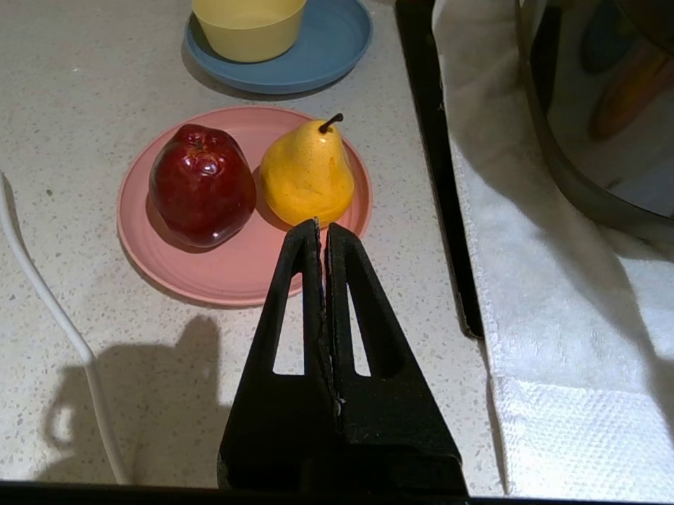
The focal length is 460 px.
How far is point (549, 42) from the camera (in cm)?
33.9
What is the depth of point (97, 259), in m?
0.349
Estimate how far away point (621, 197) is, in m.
0.298
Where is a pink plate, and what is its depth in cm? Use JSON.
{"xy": [219, 275], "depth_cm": 33.5}
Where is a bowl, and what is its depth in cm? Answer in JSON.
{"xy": [247, 43], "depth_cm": 43.5}
